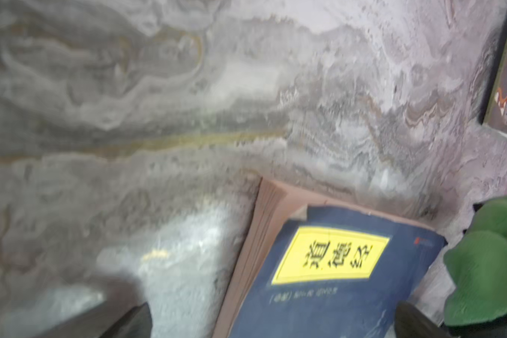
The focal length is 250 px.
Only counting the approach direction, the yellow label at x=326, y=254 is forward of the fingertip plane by 1.9 in.
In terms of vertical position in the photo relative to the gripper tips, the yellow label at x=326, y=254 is further up.
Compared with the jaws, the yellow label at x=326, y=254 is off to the right.
